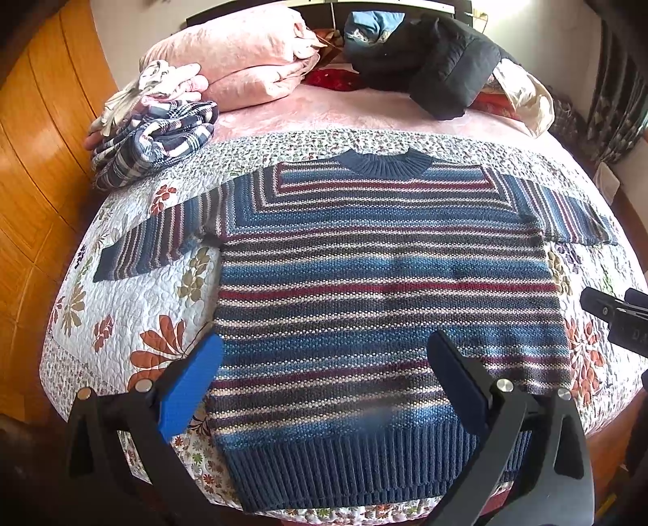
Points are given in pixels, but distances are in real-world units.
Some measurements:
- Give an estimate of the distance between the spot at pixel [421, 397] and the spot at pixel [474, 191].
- About 35.9 centimeters
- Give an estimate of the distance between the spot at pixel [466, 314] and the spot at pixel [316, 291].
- About 19.5 centimeters
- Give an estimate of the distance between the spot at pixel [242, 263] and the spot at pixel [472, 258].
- About 33.1 centimeters
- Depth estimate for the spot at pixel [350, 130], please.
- About 54.0 centimeters
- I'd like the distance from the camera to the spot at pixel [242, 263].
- About 34.0 centimeters
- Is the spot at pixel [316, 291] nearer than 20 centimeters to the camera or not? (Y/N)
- N
